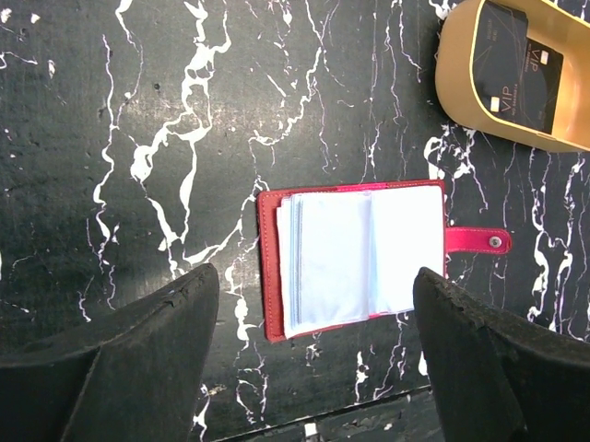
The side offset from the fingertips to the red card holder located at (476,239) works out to 133 millimetres to the right.
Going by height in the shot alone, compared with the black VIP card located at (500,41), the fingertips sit lower.
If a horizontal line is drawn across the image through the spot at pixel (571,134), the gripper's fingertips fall below it.
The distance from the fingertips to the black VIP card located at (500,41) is 266 millimetres.
